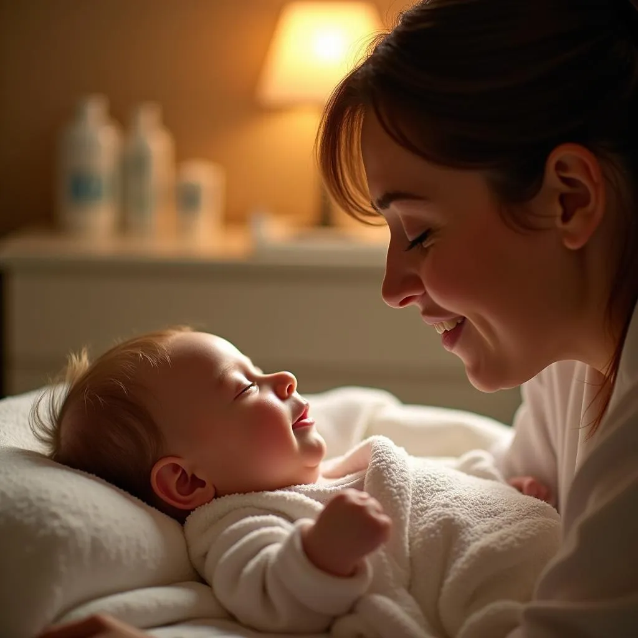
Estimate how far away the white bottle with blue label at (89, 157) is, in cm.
238.5
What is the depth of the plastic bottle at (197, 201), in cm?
240.6
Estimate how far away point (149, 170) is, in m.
2.434
